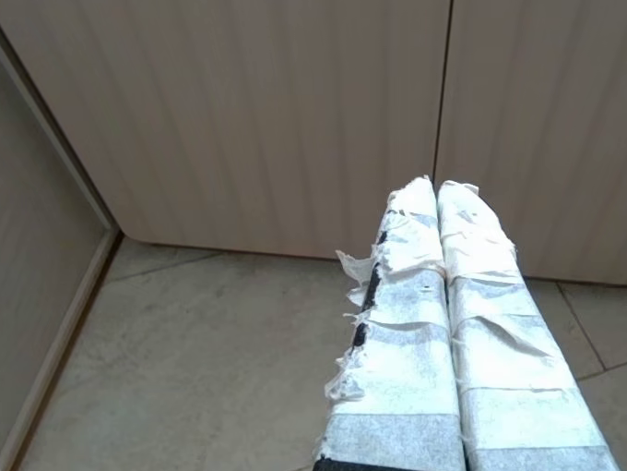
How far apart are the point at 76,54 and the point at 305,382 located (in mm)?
454

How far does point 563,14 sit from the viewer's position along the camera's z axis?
1.534 ft

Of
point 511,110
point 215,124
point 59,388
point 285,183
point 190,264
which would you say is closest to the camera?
point 511,110

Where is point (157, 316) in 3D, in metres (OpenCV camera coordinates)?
(-0.211, 0.111, 0.860)

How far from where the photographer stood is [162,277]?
0.900m

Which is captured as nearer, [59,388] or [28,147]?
[28,147]

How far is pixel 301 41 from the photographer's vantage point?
21.38 inches

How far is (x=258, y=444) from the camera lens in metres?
0.736

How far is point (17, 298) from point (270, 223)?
30.2 cm

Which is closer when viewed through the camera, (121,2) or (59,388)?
(121,2)

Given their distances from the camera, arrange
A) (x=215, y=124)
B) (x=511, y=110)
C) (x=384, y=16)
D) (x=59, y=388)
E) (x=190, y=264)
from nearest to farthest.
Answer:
1. (x=384, y=16)
2. (x=511, y=110)
3. (x=215, y=124)
4. (x=59, y=388)
5. (x=190, y=264)

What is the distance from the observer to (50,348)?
0.800 meters

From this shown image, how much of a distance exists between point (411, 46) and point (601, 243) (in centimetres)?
36.5

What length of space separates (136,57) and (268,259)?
38.4 cm

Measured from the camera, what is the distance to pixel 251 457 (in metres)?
0.726

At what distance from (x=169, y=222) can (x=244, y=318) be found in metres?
0.164

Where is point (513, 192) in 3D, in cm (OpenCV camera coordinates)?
(22.4, -4.8, 65.6)

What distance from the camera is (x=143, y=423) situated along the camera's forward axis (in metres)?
0.766

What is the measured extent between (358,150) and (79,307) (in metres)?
0.448

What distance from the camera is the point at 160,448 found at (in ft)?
2.447

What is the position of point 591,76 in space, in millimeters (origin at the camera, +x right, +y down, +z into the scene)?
(246, -141, 510)

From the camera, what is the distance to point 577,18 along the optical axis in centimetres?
46.8

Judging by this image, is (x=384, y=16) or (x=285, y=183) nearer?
(x=384, y=16)
